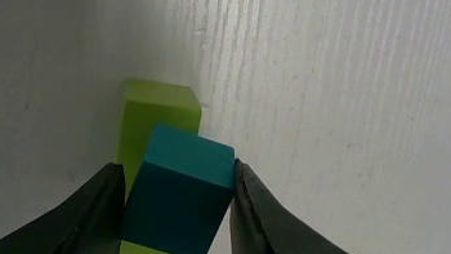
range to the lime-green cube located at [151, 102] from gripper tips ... 2.6 cm
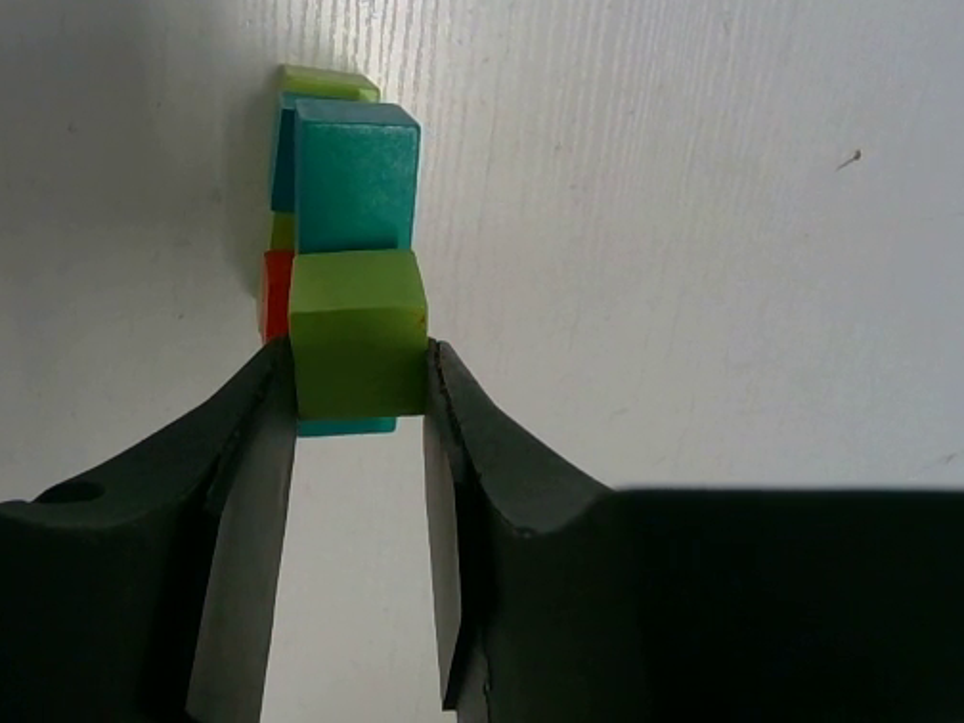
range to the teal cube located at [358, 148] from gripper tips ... 4.2 cm
